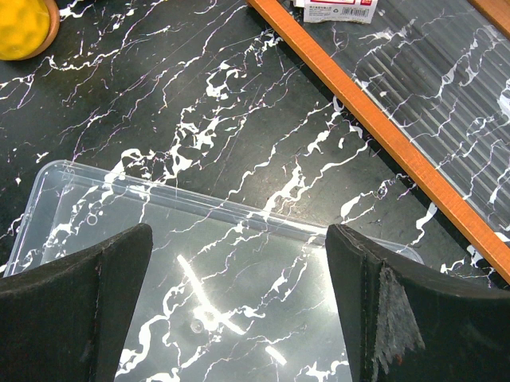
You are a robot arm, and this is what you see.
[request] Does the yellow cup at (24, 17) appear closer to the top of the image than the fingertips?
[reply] Yes.
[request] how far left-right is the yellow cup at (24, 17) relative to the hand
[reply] 21.9 centimetres to the left.
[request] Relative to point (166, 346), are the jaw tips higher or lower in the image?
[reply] Higher.
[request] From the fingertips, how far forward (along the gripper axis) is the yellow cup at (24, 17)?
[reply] Approx. 25.5 centimetres.
